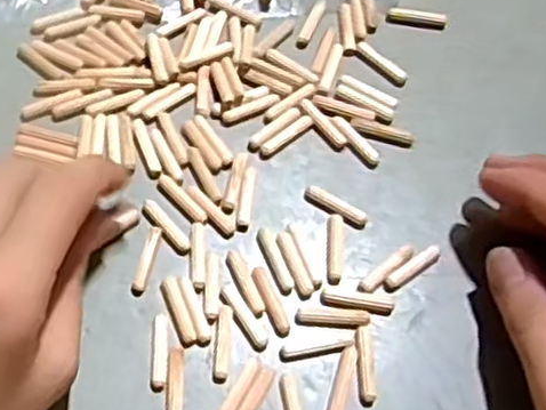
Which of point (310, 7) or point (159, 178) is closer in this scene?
point (159, 178)

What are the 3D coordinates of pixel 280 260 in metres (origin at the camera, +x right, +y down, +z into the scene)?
(0.003, 0.024, 0.343)

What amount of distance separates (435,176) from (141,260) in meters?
0.142

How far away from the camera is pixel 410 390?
0.326 meters

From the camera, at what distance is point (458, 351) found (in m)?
0.337

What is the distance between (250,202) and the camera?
0.353 metres

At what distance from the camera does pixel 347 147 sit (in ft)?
1.235

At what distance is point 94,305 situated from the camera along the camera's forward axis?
1.073 ft

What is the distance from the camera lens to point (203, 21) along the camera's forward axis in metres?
0.397

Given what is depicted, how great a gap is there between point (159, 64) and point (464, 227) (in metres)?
0.160

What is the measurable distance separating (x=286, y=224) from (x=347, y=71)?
92 mm

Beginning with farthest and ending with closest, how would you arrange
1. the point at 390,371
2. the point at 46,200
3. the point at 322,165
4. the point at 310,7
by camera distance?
1. the point at 310,7
2. the point at 322,165
3. the point at 390,371
4. the point at 46,200

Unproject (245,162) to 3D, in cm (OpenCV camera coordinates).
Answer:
(-1.3, -1.9, 35.9)

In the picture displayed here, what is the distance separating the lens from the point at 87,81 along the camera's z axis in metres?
0.369

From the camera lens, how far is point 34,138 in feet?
1.157

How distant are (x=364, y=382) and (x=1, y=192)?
0.160 metres

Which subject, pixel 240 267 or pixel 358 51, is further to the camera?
pixel 358 51

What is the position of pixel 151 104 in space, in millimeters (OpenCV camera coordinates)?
(-58, -48, 369)

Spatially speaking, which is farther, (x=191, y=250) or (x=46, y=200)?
(x=191, y=250)

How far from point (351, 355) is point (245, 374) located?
0.043m

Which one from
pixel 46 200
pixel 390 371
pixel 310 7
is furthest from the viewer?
pixel 310 7

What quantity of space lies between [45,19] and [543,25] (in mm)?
260

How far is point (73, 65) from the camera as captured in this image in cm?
37.4
